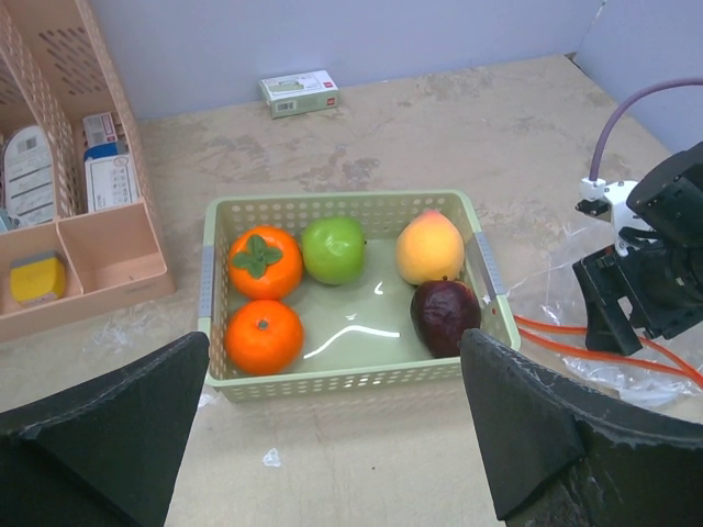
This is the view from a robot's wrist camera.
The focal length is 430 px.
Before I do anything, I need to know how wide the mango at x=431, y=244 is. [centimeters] approx. 7.5 cm
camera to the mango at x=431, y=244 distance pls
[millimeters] approx. 459 mm
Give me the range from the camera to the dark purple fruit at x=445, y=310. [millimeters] approx. 427 mm
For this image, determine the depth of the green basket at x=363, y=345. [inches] approx. 18.4 in
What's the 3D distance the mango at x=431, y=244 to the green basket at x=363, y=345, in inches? approx. 5.2 in
